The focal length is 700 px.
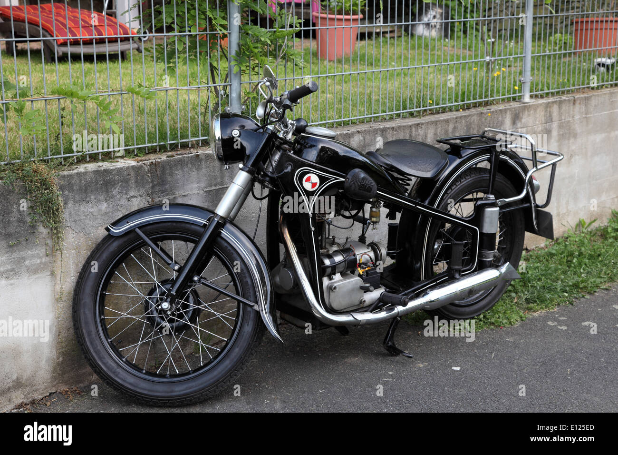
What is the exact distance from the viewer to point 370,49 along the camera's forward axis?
5.02 meters

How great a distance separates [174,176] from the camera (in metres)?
4.02

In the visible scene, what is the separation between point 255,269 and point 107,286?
31.2 inches

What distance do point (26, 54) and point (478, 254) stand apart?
9.40 ft

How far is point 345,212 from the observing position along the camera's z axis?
4.09m

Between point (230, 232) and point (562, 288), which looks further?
point (562, 288)

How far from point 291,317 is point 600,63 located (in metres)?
4.58

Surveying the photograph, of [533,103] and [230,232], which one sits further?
[533,103]

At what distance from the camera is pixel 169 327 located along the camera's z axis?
3.60 meters

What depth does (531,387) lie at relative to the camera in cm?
387

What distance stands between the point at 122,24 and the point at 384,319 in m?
2.24

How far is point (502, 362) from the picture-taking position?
13.7 feet

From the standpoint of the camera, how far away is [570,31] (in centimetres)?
634

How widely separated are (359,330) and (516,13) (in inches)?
128

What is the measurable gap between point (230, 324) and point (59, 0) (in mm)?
2260

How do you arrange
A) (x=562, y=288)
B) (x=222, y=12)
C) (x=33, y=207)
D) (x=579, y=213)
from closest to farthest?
(x=33, y=207) < (x=222, y=12) < (x=562, y=288) < (x=579, y=213)

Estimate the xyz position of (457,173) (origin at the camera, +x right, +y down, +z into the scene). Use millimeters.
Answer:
(903, -325, 4254)

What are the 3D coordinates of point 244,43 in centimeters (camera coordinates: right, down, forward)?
(-39, -112, 426)

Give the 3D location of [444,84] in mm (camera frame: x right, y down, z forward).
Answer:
(1102, -1160, 5703)

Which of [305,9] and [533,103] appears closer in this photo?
[305,9]

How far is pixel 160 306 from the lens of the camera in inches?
137

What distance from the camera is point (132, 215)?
3566mm

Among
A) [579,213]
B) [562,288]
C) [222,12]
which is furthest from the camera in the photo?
[579,213]
